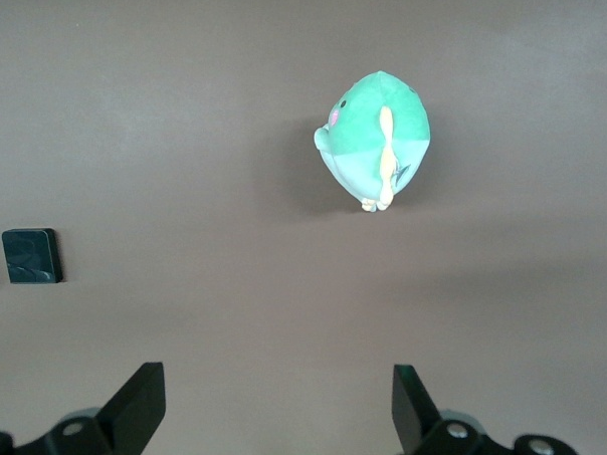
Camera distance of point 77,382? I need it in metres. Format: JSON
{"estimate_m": 0.637}
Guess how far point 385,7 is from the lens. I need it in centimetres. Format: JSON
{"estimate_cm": 51.0}
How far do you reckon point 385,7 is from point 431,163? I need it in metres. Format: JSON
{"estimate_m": 0.215}
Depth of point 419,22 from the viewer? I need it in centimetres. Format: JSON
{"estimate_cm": 51.1}
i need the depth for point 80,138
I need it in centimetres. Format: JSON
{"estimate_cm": 56.1}
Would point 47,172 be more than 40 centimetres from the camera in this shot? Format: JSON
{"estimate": true}
